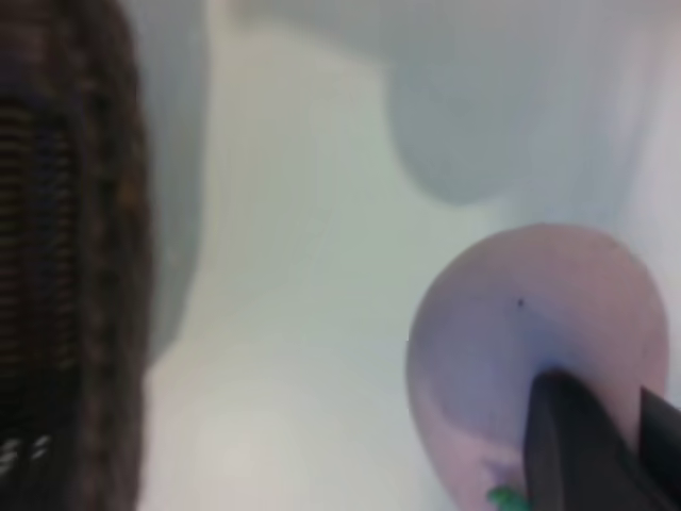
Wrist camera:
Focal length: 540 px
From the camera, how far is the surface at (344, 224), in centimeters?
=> 28.3 centimeters
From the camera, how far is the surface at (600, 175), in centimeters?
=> 29.7 centimeters
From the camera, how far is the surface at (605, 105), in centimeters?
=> 29.6 centimeters
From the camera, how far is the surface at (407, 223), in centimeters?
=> 28.7 centimeters
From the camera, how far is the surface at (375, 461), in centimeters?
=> 29.5 centimeters
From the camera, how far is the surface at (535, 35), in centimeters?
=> 29.2 centimeters
